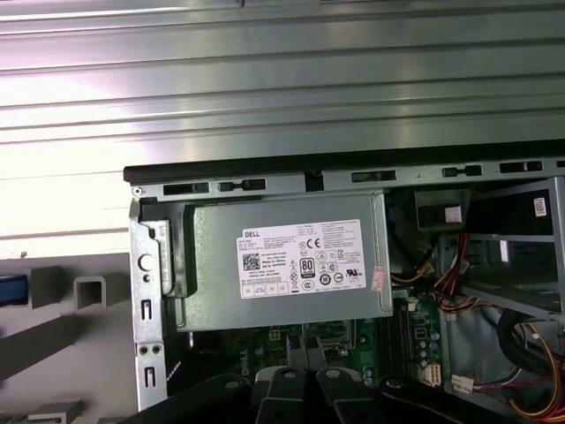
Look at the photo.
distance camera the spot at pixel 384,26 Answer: 38.9 cm.
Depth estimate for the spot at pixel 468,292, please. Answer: Approximately 31.8 cm.
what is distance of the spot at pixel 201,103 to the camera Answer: Its depth is about 38.1 cm.
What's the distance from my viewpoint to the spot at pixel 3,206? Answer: It's roughly 37.1 cm from the lens.
